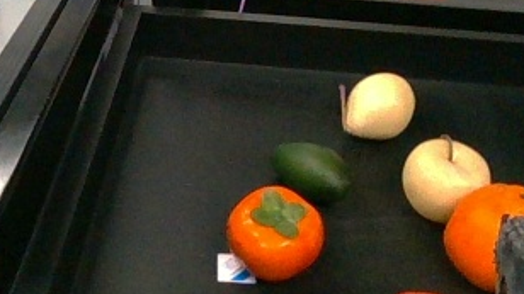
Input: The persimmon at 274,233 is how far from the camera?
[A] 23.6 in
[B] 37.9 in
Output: A
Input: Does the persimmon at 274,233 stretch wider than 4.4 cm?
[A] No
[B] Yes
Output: B
